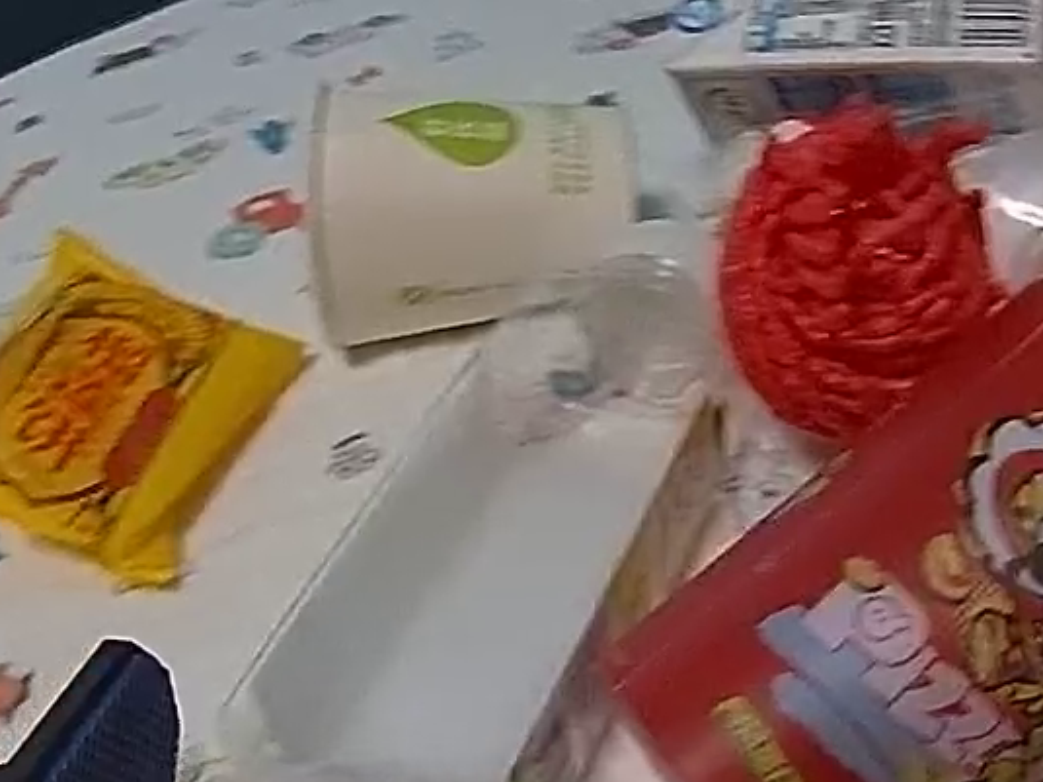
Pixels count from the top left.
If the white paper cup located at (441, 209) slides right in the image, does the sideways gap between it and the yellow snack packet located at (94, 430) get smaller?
No
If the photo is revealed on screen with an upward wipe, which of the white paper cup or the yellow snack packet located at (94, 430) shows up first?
The yellow snack packet
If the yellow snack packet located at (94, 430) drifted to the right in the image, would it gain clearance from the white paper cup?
No
